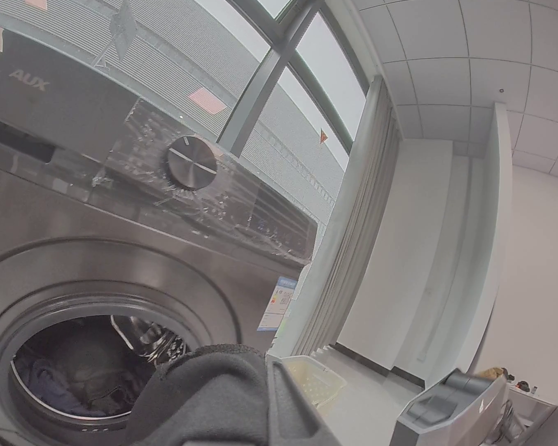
Query: Identify whichever of pixel (x=402, y=254) and pixel (x=73, y=163) lies farther from the camera.
Result: pixel (x=402, y=254)
Query: Could you estimate how far pixel (x=284, y=263) is from the camera?
Result: 37 cm
Query: Which has more distance from the camera: pixel (x=290, y=88) or pixel (x=187, y=273)?
Result: pixel (x=290, y=88)
Query: Depth of pixel (x=291, y=108) from the viewer?
Result: 142 cm
Query: How far does pixel (x=377, y=135) lie from the point of view of this shot?
Result: 199 cm
Query: Estimate the distance that separates pixel (x=284, y=263) and pixel (x=290, y=88).
Result: 144 cm
